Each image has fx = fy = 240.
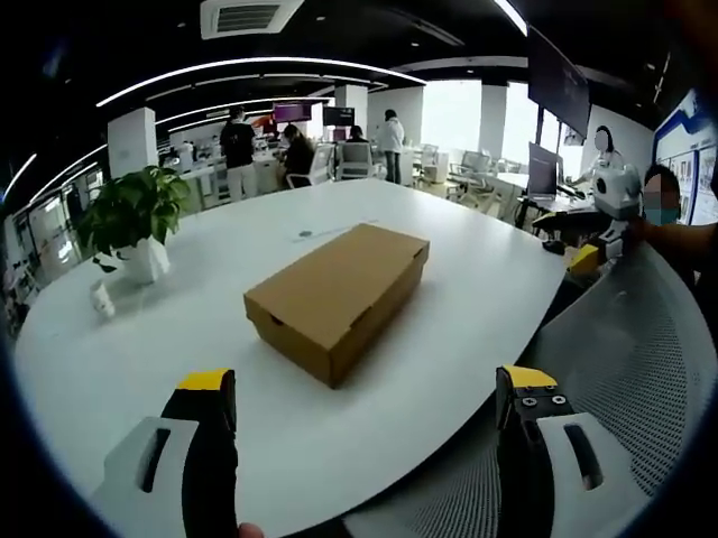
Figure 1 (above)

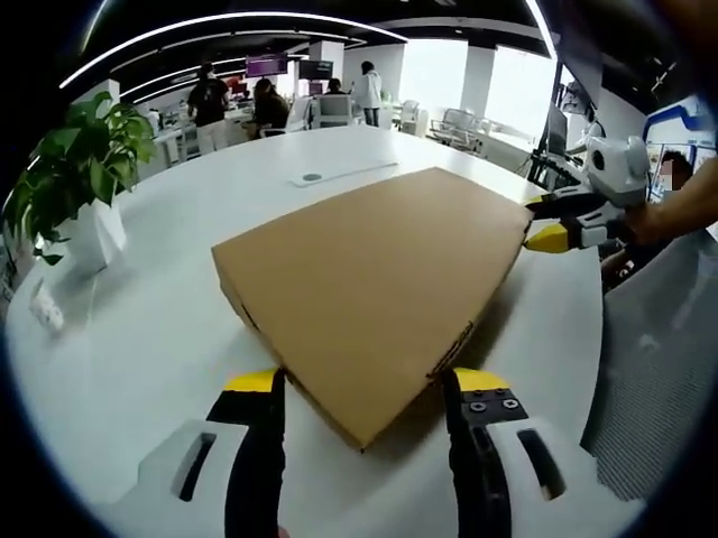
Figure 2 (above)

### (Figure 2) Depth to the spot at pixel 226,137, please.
approximately 2.04 meters

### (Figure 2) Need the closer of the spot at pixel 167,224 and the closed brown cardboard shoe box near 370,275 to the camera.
the closed brown cardboard shoe box near 370,275

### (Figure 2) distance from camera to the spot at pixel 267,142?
approximately 0.76 meters

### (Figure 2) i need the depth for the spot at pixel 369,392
approximately 0.08 meters

